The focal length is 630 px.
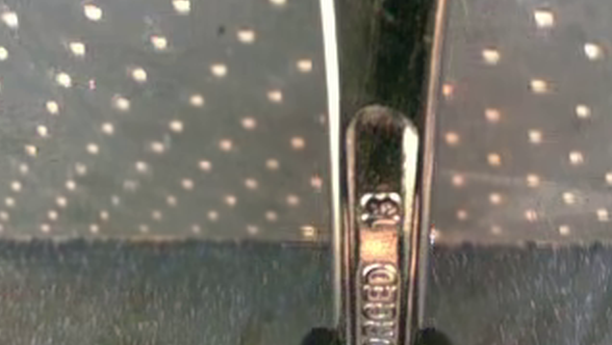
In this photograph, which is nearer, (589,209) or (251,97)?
(251,97)

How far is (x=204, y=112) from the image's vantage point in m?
0.204

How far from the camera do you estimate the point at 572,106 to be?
0.568ft

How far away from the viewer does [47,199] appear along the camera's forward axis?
281mm

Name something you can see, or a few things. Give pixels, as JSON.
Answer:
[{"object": "chrome wrench", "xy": [383, 81]}]

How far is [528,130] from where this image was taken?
18.6cm

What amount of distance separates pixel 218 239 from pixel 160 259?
1.15 inches

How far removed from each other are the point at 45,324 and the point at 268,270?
0.357ft

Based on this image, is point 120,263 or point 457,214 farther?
point 120,263

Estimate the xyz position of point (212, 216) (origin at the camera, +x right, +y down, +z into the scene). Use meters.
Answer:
(-0.039, 0.019, 0.272)

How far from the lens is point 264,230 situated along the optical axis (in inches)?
10.89

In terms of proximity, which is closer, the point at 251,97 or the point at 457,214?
the point at 251,97

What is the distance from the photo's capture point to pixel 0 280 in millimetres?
318

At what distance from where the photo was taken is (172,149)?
8.95 inches

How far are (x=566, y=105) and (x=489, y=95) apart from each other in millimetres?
23

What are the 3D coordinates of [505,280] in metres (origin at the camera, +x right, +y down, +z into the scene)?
(0.081, 0.044, 0.248)

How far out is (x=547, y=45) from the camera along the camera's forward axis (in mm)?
153

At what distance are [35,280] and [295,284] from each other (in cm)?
13.1
